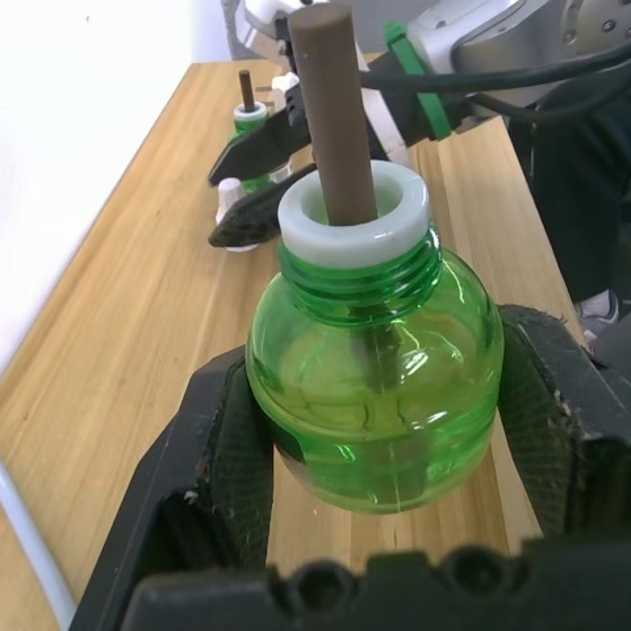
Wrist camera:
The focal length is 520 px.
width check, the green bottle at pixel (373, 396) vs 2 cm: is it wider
yes

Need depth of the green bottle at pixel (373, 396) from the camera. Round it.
about 3 in

